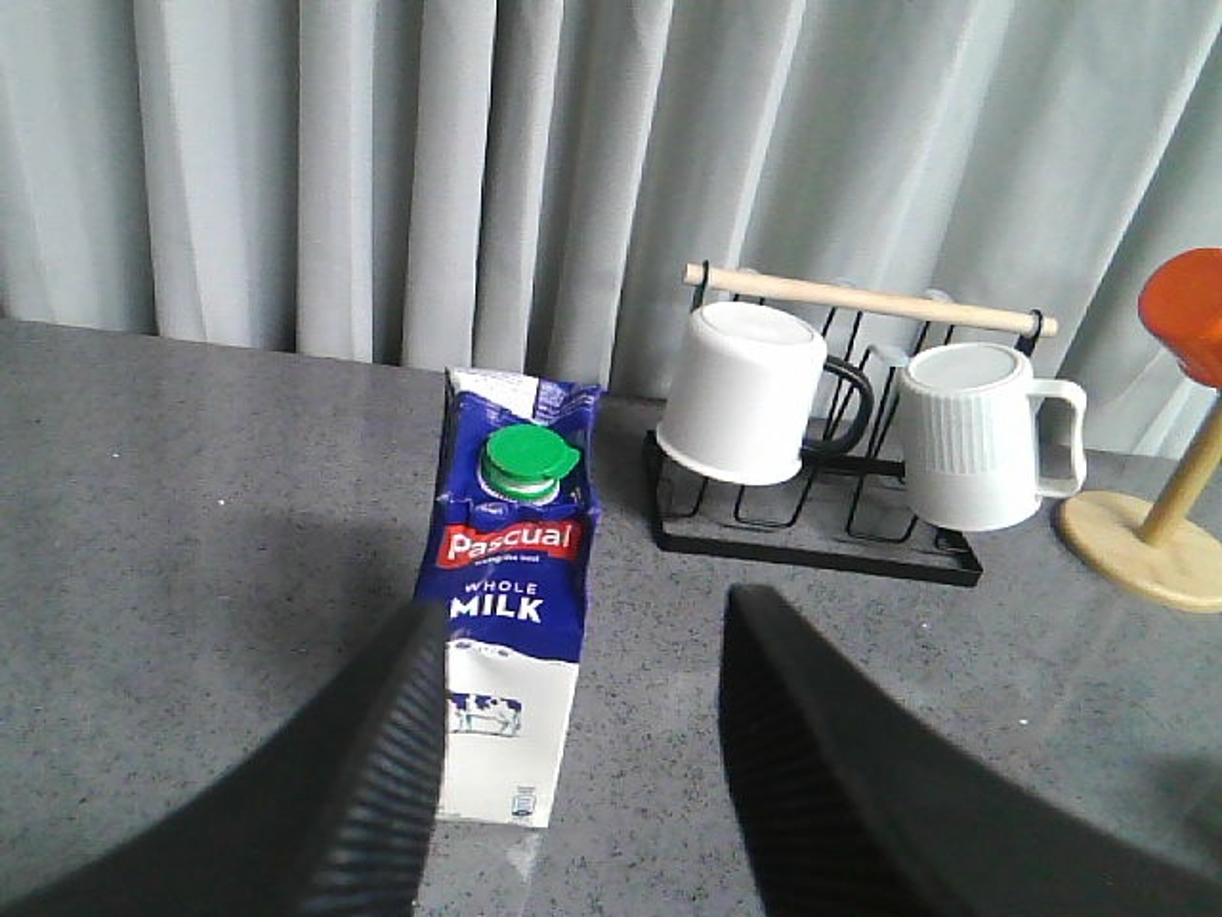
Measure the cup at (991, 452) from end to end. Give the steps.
Real span ≈ 11.8 cm
Endpoints: (991, 344), (991, 530)
Span in the image = 530 - 344 = 186 px
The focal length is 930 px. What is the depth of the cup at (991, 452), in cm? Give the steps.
Depth = focal length * real span / span in the image = 930 * 11.8 / 186 = 59.0 cm
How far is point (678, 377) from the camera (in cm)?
59.2
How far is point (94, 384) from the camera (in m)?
0.674
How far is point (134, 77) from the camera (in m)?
0.656
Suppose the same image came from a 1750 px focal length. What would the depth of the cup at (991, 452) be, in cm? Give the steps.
Depth = focal length * real span / span in the image = 1750 * 11.8 / 186 = 111.0 cm
